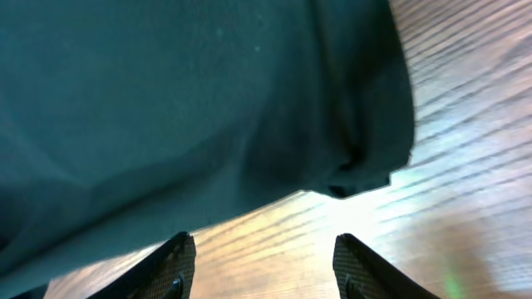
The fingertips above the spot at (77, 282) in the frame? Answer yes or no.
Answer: yes
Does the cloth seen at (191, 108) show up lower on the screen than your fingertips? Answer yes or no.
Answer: no
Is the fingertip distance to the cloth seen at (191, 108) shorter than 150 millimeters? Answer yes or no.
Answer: yes
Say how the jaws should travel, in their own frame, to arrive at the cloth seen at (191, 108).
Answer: left 40 millimeters, up 30 millimeters and forward 71 millimeters
